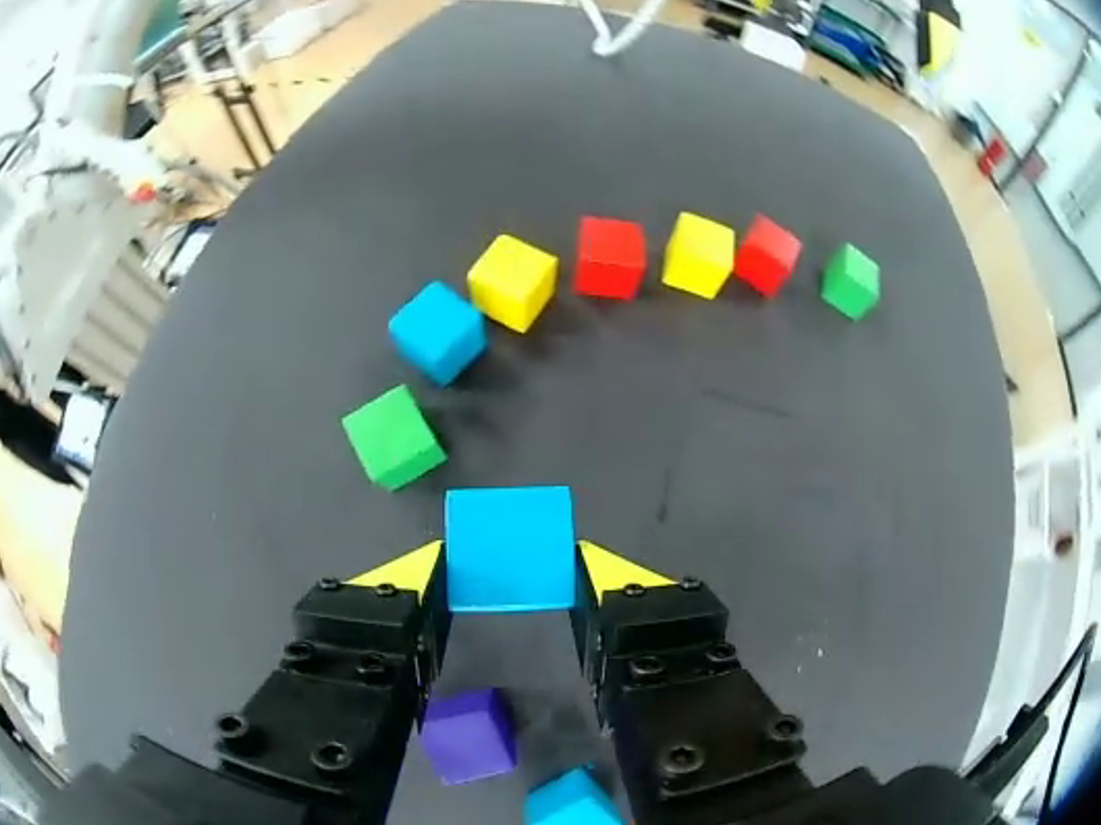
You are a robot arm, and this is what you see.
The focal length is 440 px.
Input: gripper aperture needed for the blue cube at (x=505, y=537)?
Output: 3.1 cm
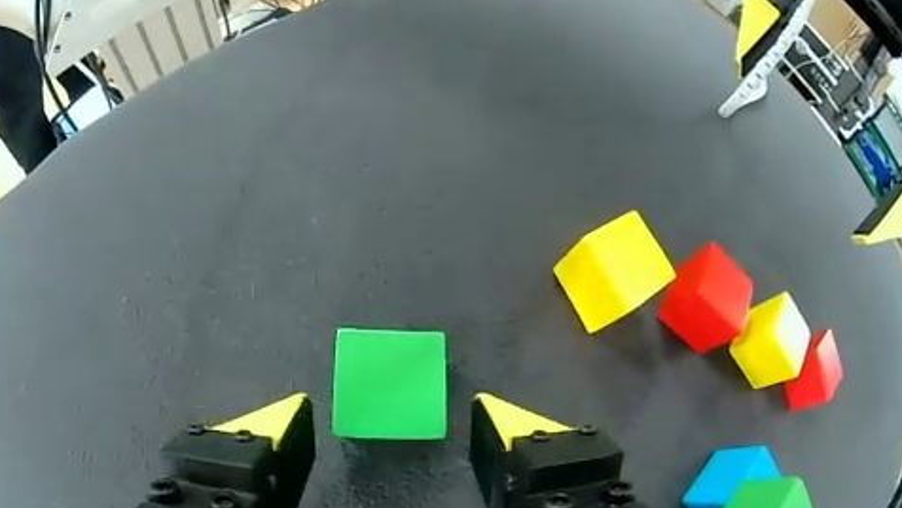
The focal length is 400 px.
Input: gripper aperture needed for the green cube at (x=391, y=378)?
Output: 2.9 cm
